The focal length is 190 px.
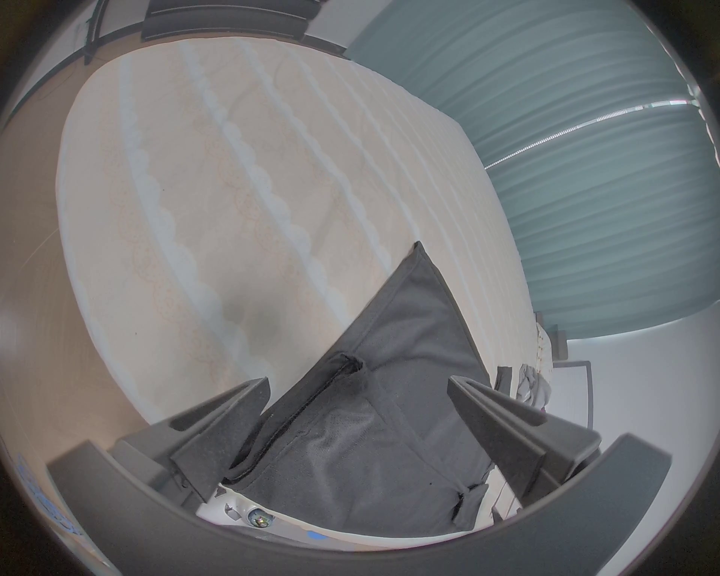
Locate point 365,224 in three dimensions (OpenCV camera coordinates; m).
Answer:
(0.006, -0.066, 0.194)

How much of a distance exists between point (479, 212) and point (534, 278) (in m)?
1.370

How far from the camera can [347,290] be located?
0.548 ft

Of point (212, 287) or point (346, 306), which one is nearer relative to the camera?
point (212, 287)

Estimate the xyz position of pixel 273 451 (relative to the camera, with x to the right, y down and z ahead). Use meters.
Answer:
(-0.058, 0.110, 0.100)

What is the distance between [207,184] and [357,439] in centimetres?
22.6

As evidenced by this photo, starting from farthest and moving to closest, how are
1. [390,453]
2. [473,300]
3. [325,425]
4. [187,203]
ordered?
[473,300], [390,453], [325,425], [187,203]

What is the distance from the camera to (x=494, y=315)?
419mm

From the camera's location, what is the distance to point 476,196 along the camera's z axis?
0.537 meters

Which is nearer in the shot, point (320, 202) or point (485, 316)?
point (320, 202)

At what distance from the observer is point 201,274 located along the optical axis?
0.324 ft

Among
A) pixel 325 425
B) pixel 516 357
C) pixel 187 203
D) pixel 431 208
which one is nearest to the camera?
pixel 187 203

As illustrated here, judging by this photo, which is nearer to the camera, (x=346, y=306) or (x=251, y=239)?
(x=251, y=239)

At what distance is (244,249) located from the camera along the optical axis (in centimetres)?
11.8

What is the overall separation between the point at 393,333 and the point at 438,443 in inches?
6.98

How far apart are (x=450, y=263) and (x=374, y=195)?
0.173 m

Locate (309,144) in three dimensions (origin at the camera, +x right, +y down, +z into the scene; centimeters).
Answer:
(-5.1, -14.6, 16.7)

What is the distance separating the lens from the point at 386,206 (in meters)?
0.222

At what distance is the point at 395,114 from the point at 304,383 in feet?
1.576

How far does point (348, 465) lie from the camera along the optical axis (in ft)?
0.409

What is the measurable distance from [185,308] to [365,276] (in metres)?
0.145

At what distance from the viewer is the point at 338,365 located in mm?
146

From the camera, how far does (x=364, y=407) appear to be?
0.149 meters
